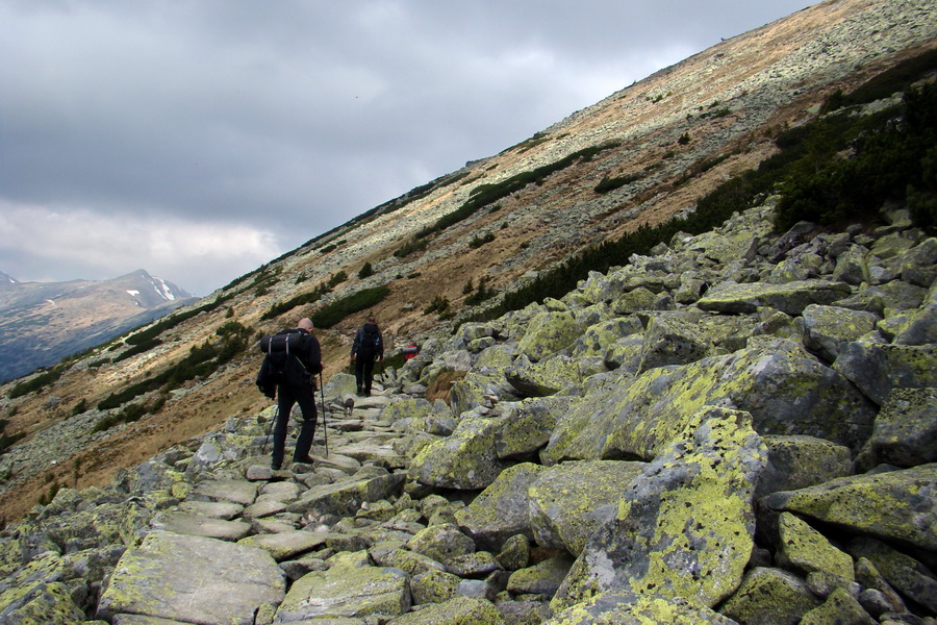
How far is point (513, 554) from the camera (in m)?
3.913
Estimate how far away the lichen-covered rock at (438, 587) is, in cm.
368.6
